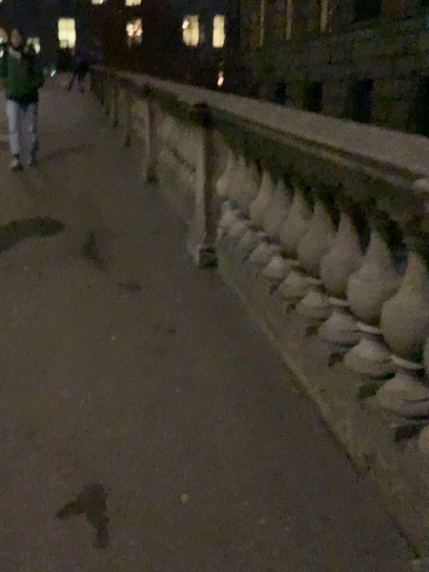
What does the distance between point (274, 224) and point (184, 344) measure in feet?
2.39

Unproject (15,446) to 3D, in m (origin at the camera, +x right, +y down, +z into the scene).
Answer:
(-0.72, 0.58, 2.35)

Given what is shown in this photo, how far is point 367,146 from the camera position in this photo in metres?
1.84

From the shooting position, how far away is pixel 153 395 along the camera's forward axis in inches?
106

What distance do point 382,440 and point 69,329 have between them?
184 cm

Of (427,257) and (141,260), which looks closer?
(427,257)

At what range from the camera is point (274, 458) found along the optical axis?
7.35 ft

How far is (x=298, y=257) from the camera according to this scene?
9.31 feet

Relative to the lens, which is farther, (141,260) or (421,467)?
(141,260)

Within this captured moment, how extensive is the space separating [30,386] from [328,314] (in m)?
1.30

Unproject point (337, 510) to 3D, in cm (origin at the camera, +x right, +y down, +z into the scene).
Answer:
(37, 67, 198)

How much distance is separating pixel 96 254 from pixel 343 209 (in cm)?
257

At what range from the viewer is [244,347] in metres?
3.08

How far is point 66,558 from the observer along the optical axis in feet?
6.01

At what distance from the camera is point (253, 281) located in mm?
3415

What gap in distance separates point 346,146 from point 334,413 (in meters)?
0.96

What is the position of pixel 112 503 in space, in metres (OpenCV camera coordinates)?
(-0.32, 0.68, 2.04)

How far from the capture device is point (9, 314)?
11.6ft

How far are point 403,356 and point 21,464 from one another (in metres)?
1.33

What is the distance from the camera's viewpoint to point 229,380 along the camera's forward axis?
2.77 meters
